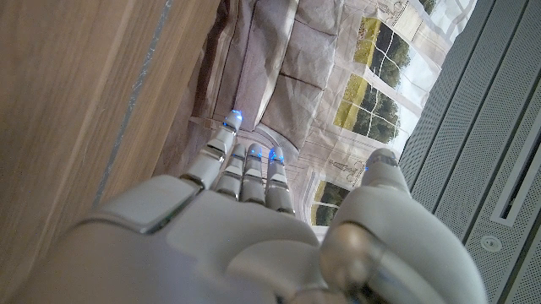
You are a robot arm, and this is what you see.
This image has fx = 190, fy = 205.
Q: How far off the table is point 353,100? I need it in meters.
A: 0.457 m
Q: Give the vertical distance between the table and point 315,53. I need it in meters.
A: 0.296 m
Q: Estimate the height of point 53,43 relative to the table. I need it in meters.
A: 0.000 m
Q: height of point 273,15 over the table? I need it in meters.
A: 0.144 m
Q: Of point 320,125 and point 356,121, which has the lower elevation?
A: point 320,125
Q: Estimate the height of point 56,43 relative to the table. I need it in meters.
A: 0.000 m
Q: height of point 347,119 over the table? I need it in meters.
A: 0.467 m
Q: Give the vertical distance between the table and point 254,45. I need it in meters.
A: 0.126 m
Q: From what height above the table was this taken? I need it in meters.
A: 0.150 m
